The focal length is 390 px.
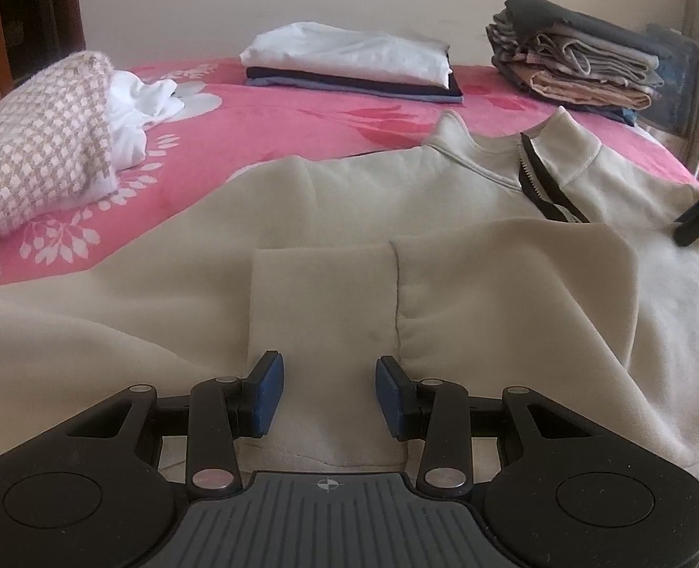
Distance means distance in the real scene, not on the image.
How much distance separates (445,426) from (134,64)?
1.836m

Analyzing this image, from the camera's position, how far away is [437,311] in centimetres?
17.2

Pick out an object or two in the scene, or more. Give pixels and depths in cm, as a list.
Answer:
- cream zip-collar jacket (486,295): 17.3 cm
- checked garment (13,159): 18.3 cm
- bedspread (250,138): 34.2 cm

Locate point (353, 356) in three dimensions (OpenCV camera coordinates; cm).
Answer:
(0.2, 3.0, 15.9)

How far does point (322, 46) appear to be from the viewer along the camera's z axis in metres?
0.469

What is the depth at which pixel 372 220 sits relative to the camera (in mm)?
227

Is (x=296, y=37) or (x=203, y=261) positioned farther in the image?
(x=296, y=37)

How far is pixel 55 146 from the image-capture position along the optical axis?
0.700 feet

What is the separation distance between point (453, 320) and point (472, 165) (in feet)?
0.548

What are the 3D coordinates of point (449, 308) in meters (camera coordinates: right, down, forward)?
(0.045, 0.011, 0.172)

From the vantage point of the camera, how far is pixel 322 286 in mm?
180

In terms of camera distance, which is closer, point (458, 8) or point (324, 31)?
point (324, 31)

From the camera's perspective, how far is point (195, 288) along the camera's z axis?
187 millimetres

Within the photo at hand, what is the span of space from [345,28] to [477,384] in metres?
1.439

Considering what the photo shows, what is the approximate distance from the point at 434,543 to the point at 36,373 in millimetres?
162

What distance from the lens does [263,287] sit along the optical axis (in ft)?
0.588

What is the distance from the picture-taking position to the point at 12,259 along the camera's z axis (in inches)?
8.08

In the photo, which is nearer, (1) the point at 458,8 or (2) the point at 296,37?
(2) the point at 296,37
